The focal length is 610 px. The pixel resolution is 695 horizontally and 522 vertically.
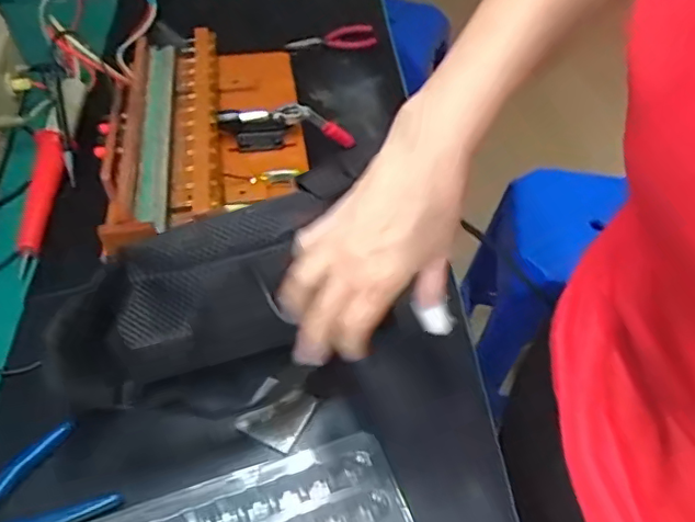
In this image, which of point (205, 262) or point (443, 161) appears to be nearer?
point (443, 161)

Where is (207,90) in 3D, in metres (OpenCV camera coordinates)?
(-0.153, -0.187, 0.666)

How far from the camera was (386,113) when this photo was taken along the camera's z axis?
2.513 ft

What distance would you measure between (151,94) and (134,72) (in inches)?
3.41

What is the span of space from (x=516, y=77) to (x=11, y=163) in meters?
0.57

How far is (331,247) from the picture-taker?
0.38 metres

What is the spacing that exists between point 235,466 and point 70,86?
45.6cm

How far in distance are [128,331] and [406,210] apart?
255 millimetres

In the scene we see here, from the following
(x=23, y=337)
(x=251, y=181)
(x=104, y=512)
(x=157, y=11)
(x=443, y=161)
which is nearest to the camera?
(x=443, y=161)

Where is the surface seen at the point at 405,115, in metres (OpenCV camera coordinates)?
(0.034, -0.086, 0.359)

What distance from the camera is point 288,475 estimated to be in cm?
44.8

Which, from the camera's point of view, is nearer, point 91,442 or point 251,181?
point 91,442

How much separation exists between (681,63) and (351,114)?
1.900 ft

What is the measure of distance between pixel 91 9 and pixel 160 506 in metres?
0.77

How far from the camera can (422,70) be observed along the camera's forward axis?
133.9 centimetres

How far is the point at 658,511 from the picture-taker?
11.50 inches

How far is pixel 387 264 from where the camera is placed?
0.35 meters

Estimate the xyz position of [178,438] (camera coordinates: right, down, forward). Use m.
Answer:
(-0.135, 0.141, 0.485)

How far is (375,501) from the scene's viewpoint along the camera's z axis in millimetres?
434

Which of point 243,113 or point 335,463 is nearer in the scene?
point 335,463

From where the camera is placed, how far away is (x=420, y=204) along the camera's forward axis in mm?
347

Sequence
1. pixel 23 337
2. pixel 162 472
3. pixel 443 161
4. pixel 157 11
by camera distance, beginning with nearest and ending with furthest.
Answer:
1. pixel 443 161
2. pixel 162 472
3. pixel 23 337
4. pixel 157 11

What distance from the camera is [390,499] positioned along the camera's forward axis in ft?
1.40
